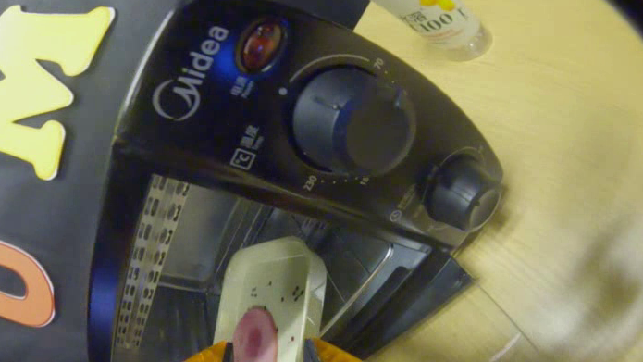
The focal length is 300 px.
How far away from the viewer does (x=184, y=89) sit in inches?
2.58

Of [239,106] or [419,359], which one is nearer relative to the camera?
[239,106]

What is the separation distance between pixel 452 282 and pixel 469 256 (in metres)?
0.025

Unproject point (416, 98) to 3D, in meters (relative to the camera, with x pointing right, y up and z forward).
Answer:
(0.036, 0.035, 0.101)

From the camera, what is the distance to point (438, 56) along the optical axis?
253mm

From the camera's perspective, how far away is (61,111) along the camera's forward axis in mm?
332

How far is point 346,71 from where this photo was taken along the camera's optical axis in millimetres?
82

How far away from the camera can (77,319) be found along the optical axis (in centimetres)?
44.9

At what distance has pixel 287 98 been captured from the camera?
8.0 centimetres

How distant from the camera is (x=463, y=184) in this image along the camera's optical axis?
0.367 ft

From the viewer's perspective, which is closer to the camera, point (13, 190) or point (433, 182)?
point (433, 182)

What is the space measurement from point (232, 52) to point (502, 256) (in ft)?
0.590

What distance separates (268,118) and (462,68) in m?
0.228

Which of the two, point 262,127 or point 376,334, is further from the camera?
point 376,334

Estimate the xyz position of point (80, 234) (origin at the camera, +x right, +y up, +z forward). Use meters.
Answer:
(-0.440, -0.095, 0.404)

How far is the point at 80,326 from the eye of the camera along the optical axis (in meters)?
0.460

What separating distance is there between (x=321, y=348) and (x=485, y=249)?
0.121 metres

